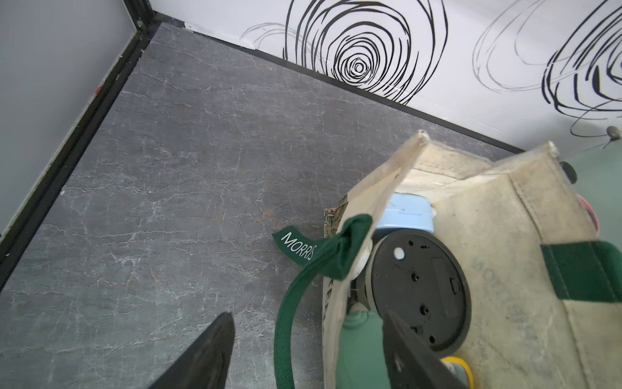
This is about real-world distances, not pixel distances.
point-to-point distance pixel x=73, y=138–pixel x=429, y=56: 61.6 cm.
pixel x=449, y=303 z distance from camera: 21.9 cm.
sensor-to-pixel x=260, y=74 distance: 42.0 cm.
